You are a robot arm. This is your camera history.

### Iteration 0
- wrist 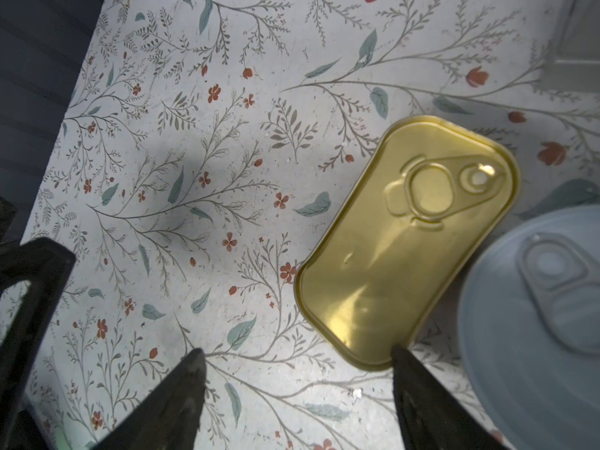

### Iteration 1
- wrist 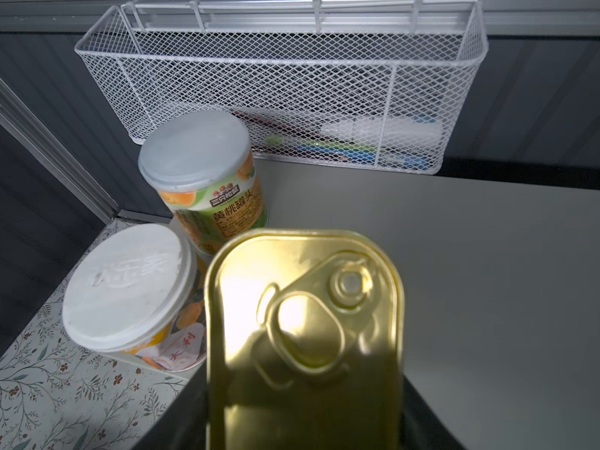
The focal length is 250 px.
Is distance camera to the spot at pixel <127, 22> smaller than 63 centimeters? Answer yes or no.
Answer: yes
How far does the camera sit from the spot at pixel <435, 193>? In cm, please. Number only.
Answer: 24.0
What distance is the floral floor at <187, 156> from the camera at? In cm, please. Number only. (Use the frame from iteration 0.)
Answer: 24.1
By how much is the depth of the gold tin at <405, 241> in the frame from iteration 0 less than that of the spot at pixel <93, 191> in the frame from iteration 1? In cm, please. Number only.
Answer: 60.7
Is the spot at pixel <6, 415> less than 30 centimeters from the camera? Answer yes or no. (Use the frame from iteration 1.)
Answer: no
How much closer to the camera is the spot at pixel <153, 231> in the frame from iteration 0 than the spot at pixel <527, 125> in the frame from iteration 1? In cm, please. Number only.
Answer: 7.0
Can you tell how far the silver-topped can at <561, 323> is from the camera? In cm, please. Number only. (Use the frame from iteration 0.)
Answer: 7.5
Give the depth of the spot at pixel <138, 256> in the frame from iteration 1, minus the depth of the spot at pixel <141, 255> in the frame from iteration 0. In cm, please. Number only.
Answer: -11.4
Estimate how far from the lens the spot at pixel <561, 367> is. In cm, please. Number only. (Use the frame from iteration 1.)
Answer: 15.5
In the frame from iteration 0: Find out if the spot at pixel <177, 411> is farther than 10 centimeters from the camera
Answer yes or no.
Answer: no
